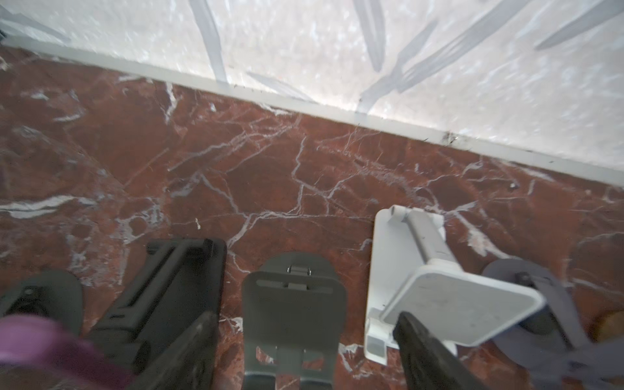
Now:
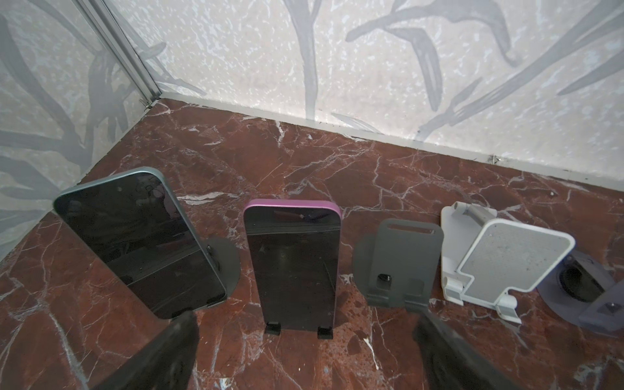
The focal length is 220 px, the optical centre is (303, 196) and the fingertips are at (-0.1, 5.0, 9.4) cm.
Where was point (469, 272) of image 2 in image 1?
[394, 324]
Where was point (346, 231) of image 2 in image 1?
[247, 250]
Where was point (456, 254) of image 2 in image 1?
[387, 284]
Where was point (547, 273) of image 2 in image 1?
[498, 330]
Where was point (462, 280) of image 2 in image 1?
[390, 325]
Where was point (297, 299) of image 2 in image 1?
out of view
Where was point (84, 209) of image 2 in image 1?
out of view
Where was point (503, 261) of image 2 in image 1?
[439, 315]
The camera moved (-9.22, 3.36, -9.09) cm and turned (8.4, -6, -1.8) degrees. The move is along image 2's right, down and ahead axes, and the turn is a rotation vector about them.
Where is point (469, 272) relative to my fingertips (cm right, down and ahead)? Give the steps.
Match in image 1: (394, 324)
Lens distortion: small
Without the rotation = (394, 324) rotated by (-8.4, 6, 1.8) degrees = (429, 384)
Disparity in y = 384 - 272 = 112 px
Pixels from centre = 384 - 196 = 188 px
Depth = (focal length * move down - pixels from centre * move ahead) / disparity = (220 * 3.36 - 188 * (-9.09)) / 112 = (739.2 - (-1708.92)) / 112 = 2448.12 / 112 = 21.9 cm
Right of the camera ≈ 16.5 cm
Down from the camera ≈ 7.1 cm
From the fingertips = (right, down, depth) - fingertips = (16.5, 7.1, 21.9) - (-0.1, 5.0, 9.4) = (16.6, 2.1, 12.5) cm
Would closing now pinch that exact spot? no
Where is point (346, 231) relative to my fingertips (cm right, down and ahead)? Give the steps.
Match in image 1: (247, 250)
Lens distortion: small
Without the rotation = (247, 250) rotated by (-8.4, 6, 1.8) degrees = (267, 283)
Disparity in x = 267 - 346 = -79 px
Pixels from centre = 267 - 303 = -36 px
Depth = (focal length * move right - pixels from centre * move ahead) / disparity = (220 * (-9.22) - (-36) * (-9.09)) / (-79) = (-2028.4 - 327.24) / (-79) = -2355.64 / (-79) = 29.8 cm
Right of the camera ≈ 5.8 cm
Down from the camera ≈ 4.5 cm
From the fingertips = (right, down, depth) - fingertips = (5.8, 4.5, 29.8) - (-0.1, 5.0, 9.4) = (5.9, -0.5, 20.4) cm
Would closing now pinch that exact spot? no
